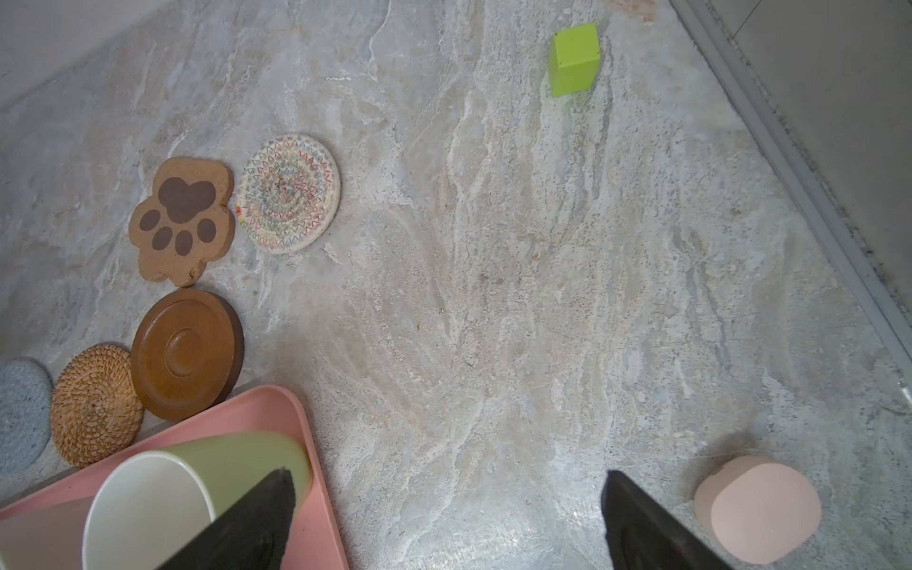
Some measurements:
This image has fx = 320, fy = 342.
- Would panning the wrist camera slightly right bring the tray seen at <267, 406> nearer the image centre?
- no
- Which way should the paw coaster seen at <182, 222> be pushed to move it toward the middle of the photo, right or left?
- right
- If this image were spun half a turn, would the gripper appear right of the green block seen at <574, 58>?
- yes
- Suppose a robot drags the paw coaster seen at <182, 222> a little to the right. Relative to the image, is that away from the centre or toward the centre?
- toward the centre
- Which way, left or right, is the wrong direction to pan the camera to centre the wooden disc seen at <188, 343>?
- right
